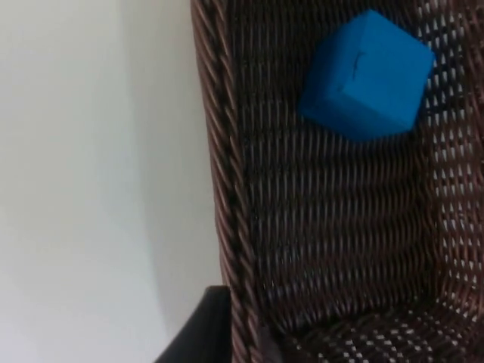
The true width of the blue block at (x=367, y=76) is 72 millimeters.
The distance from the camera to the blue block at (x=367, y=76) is 251 millimeters.
